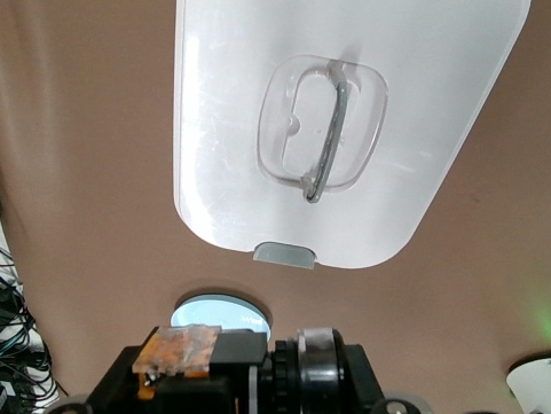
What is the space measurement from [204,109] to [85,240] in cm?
45.4

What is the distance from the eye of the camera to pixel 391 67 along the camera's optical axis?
0.320 m

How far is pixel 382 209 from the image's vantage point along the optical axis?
41.5 centimetres

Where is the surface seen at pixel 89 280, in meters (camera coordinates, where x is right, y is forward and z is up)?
(-0.329, 0.782, -0.130)

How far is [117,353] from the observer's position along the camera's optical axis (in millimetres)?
948

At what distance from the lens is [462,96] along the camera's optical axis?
1.098ft

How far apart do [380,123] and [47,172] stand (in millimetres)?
483

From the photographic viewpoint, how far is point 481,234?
0.635 meters

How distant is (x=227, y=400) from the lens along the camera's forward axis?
12.6 cm

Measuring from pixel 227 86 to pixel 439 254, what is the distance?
46.4 cm

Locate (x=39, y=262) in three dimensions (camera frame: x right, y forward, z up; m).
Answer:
(-0.405, 0.755, -0.094)

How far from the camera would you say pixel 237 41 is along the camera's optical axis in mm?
313

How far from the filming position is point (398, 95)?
0.336 meters

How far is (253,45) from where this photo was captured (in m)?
0.315

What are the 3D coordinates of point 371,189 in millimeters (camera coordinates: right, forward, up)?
(87, 402, 16)

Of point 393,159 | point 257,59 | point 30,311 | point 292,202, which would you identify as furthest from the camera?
point 30,311

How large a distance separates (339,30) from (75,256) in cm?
61.3

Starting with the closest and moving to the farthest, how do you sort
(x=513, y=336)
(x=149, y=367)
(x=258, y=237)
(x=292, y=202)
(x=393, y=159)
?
1. (x=149, y=367)
2. (x=393, y=159)
3. (x=292, y=202)
4. (x=258, y=237)
5. (x=513, y=336)

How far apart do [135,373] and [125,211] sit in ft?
1.811

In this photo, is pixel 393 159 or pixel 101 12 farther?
pixel 101 12

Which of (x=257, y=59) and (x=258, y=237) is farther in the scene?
(x=258, y=237)

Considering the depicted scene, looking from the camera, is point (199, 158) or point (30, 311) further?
point (30, 311)

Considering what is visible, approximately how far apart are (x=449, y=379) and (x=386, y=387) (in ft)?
0.429
